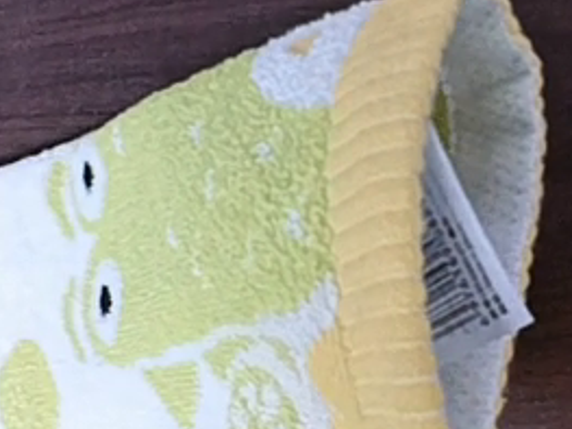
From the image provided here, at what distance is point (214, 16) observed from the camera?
22.6 cm

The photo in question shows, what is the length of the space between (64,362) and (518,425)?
13.8cm

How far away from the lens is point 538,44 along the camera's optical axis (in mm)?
192

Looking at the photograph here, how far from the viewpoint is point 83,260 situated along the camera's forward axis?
22.5cm

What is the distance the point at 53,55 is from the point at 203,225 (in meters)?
0.09

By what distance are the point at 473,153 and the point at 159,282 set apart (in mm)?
99

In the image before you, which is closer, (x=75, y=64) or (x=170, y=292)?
(x=170, y=292)

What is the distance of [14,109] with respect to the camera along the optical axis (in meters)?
0.25

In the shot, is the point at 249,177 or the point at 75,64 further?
the point at 75,64

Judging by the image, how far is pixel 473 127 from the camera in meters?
0.16

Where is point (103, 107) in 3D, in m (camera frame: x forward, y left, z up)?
(0.235, 0.060, 0.033)

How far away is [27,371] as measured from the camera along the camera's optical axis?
0.23 metres

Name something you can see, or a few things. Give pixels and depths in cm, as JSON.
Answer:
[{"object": "care label", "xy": [466, 258], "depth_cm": 13.3}]

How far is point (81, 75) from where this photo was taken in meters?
0.24

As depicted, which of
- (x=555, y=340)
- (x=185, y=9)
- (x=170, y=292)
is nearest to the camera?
(x=555, y=340)

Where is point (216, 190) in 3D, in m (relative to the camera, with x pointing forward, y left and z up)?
(0.197, 0.018, 0.006)

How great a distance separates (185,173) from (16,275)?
0.08 metres

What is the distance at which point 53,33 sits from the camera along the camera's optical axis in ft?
0.81
